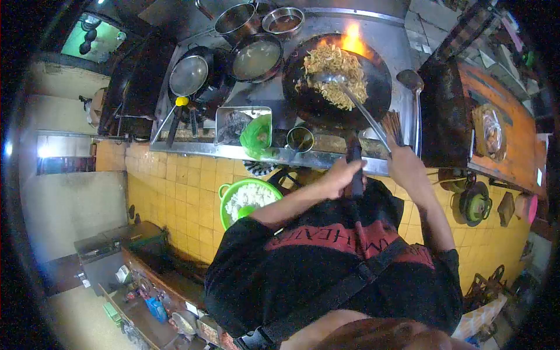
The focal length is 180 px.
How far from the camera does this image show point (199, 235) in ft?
5.43

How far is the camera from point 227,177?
5.171 feet

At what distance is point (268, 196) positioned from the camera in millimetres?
828

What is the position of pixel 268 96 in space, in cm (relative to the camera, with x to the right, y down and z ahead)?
(-7.9, -35.2, 74.2)

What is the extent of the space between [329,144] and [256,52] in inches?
22.13

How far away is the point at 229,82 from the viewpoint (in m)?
0.76

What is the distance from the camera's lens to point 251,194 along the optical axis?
0.85 meters

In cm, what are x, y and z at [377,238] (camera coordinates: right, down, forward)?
(13.8, 9.4, 23.6)

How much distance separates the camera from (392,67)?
61.2 centimetres

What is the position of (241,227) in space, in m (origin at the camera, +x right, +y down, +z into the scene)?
(-0.101, 0.115, 0.385)

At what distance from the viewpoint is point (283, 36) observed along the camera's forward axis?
0.68m

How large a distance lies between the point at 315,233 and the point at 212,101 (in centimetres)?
79.6

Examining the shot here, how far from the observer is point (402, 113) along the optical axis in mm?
614

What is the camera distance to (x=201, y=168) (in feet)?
5.36
